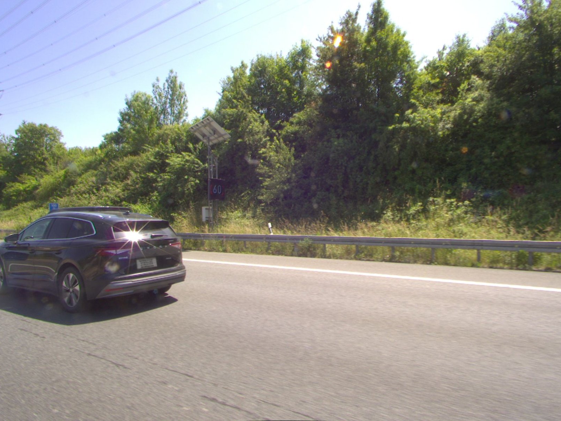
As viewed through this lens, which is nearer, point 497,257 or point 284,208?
point 497,257

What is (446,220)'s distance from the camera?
13.9 metres

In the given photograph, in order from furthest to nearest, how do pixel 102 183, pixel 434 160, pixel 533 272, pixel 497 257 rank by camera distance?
pixel 102 183, pixel 434 160, pixel 497 257, pixel 533 272

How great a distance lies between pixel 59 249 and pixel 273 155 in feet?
48.3

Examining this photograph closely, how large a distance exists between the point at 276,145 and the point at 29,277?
60.9ft

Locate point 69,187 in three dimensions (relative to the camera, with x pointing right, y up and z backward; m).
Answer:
(-21.30, 2.21, -35.06)

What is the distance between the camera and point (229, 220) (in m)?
20.1

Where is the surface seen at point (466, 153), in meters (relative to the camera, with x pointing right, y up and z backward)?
(9.18, 2.70, -16.96)

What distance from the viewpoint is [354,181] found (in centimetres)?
1815

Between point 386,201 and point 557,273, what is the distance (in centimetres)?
853

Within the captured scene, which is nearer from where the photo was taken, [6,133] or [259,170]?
[259,170]

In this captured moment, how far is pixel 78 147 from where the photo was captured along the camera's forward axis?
47211 mm

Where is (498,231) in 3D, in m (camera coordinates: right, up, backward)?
(8.17, -0.75, -12.77)

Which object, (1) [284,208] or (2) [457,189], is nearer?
(2) [457,189]

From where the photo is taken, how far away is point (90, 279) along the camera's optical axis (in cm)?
519

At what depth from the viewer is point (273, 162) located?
19623mm

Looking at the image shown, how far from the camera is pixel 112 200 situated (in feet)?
87.0

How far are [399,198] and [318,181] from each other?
4453 millimetres

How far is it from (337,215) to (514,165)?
8164mm

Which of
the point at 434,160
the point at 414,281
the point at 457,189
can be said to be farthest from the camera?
the point at 434,160

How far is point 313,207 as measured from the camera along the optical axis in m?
18.4

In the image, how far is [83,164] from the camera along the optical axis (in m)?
37.7

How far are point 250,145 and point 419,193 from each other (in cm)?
1133
